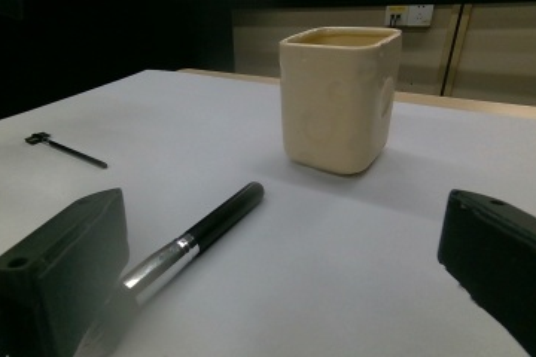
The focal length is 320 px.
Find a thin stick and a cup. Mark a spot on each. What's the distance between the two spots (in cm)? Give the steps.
Thin stick: at (67, 149), depth ≈ 37.1 cm
Cup: at (340, 97), depth ≈ 23.9 cm
Offset across the image ≈ 27.9 cm
Depth offset = 37.1 − 23.9 = 13.2 cm
Straight-line distance = √(offset across the image² + depth offset²) = √(27.9² + 13.2²) = 30.9 cm
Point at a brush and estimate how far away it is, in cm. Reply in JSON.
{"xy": [191, 238], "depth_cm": 21.1}
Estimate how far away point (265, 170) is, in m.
0.301
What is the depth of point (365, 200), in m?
0.251
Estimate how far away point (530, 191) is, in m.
0.241
